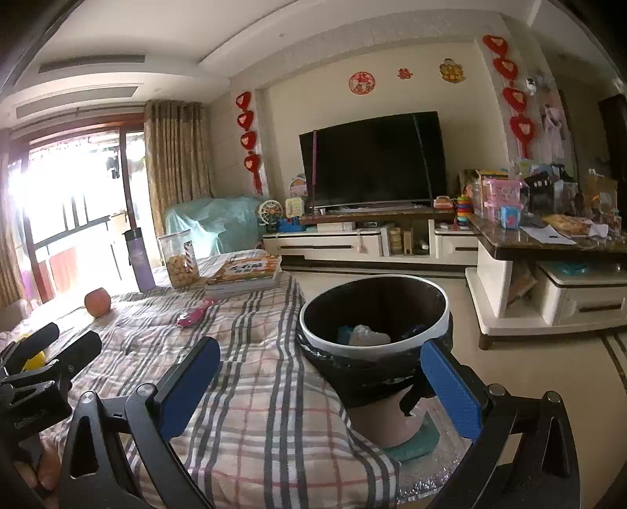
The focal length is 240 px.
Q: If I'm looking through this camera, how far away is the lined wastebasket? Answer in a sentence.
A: The lined wastebasket has a depth from the camera of 1.3 ft.
